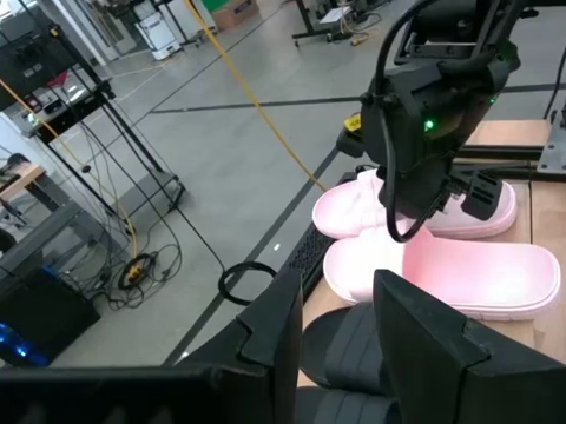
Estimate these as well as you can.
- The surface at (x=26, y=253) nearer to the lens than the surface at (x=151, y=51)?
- Yes
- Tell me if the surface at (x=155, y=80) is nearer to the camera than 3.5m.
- No
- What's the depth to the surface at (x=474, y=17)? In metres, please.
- Approx. 0.28m
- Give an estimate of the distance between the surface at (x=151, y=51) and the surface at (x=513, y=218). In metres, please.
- Approx. 6.47m
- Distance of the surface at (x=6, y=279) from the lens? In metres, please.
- Approx. 2.14m
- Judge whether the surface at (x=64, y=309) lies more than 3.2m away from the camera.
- No
